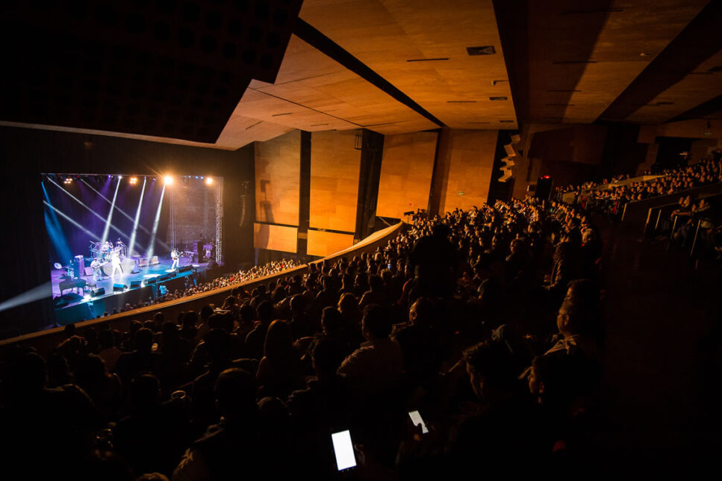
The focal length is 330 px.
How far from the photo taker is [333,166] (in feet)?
54.3

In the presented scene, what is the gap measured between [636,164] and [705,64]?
12429mm

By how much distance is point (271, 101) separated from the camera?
8915 millimetres

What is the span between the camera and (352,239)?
1697 cm

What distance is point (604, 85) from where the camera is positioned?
782 cm

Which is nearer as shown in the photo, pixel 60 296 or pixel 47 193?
pixel 60 296

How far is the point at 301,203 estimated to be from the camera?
17422 millimetres

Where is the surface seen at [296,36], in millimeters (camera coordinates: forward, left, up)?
(4765, 944, 2990)

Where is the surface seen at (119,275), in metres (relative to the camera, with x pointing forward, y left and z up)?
(18.00, 13.43, -1.96)

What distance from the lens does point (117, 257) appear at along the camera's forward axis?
61.6 feet

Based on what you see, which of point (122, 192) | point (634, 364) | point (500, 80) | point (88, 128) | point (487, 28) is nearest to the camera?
point (634, 364)

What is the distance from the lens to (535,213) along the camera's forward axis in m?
9.01

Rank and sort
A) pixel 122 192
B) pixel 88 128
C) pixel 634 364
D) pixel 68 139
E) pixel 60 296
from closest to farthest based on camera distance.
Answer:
pixel 634 364 < pixel 88 128 < pixel 68 139 < pixel 60 296 < pixel 122 192

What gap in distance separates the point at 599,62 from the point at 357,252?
310 inches

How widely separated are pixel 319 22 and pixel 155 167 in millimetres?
11493

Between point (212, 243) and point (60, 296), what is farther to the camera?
point (212, 243)

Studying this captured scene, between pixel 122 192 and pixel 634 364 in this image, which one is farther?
pixel 122 192

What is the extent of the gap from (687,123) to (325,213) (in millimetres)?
16469

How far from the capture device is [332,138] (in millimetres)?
16214

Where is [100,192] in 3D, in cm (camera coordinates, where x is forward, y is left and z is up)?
(1831, 1475, 273)

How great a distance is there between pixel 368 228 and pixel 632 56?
1258cm

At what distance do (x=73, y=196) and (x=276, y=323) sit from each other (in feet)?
68.8

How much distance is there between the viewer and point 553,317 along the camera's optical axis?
3.77 metres
